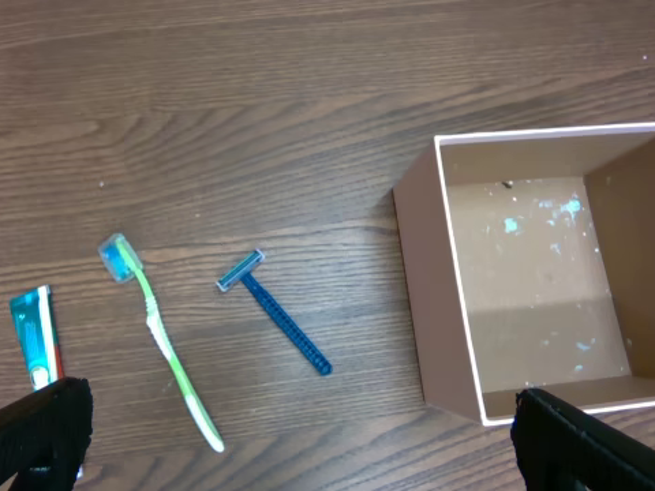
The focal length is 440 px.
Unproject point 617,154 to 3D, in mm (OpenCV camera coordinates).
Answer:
(236, -74, 374)

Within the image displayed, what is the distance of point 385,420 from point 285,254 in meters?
0.157

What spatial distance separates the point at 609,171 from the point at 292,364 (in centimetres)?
31.5

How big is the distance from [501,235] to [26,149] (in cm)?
42.1

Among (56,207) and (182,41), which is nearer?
(56,207)

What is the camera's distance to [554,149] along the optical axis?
0.344 meters

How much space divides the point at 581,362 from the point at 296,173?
0.958 ft

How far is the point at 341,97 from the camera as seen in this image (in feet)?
1.357

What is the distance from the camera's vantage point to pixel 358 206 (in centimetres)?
39.3

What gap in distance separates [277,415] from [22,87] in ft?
1.182

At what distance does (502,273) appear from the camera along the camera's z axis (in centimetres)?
39.4

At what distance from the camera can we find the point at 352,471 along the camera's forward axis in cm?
34.5

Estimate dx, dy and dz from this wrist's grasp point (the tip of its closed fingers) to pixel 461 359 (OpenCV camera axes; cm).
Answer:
(9.0, 3.7, 18.6)

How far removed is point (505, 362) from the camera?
0.378 meters

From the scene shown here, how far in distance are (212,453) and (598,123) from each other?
0.460 metres

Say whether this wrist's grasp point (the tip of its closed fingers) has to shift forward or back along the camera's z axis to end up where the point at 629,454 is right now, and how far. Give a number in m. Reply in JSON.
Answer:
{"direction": "back", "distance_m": 0.028}

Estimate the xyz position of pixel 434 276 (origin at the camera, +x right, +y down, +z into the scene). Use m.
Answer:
(0.075, 0.022, 0.318)

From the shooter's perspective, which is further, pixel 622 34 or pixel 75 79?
pixel 622 34

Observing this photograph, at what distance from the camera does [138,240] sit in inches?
14.19

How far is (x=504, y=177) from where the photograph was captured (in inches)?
15.92

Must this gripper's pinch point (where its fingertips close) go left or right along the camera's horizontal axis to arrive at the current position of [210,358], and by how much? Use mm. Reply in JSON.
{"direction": "left", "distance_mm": 87}

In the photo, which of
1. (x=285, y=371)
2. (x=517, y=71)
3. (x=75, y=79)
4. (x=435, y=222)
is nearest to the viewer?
(x=435, y=222)

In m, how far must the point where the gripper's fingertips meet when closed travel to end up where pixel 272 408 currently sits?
0.272

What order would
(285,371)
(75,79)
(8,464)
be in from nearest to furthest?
(8,464), (285,371), (75,79)

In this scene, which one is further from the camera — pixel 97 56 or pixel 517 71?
pixel 517 71

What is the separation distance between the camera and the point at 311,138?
0.401m

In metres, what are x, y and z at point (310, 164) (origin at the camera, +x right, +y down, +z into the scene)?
(-0.016, -0.072, 0.395)
